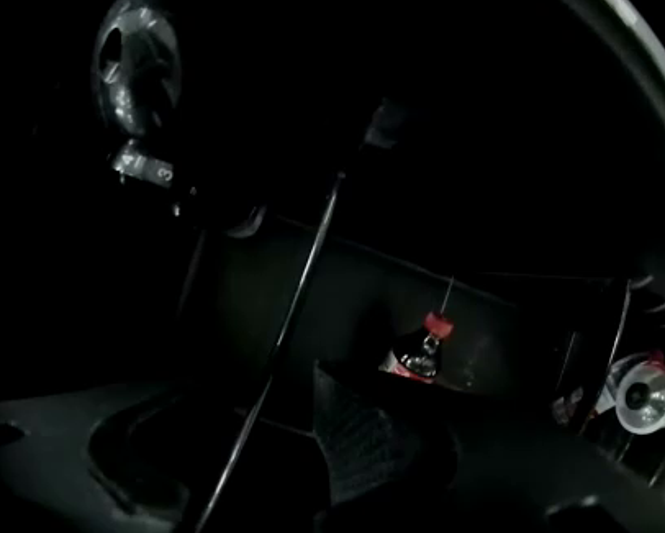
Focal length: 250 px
Distance, the spot at pixel (125, 150) to the red-capped bottle at (425, 343)? -> Roughly 0.301 meters
Next, the distance between the spot at pixel (426, 346) and the spot at pixel (325, 282). -> Roughly 0.134 meters
If you measured straight from the spot at pixel (461, 315) to the spot at pixel (469, 286) with a ruler, what would you get? -> Roughly 0.037 meters
How distant is the spot at pixel (343, 289) from the spot at pixel (339, 271)? -> Roughly 0.022 meters
Between the spot at pixel (125, 150) and the spot at pixel (426, 346), what's closest to the camera? -> The spot at pixel (125, 150)
What distance separates the red-capped bottle at (425, 343) from the camera? -> Roughly 0.271 meters
What's the distance to the spot at pixel (343, 289) from the camera position? -> Roughly 0.299 meters
In this image, is the spot at pixel (469, 286) over 0.2 meters away from the camera? Yes or no? -> Yes
